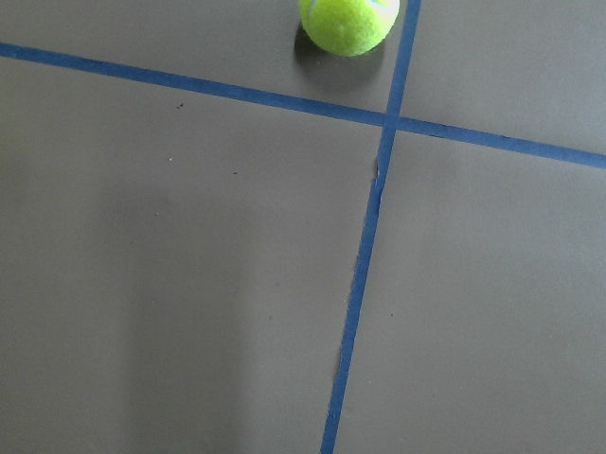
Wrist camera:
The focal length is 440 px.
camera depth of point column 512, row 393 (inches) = 13.6
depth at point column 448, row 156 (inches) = 13.1
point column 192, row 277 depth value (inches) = 13.3
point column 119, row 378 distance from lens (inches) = 13.4
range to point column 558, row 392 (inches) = 13.6
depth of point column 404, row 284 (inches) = 13.3
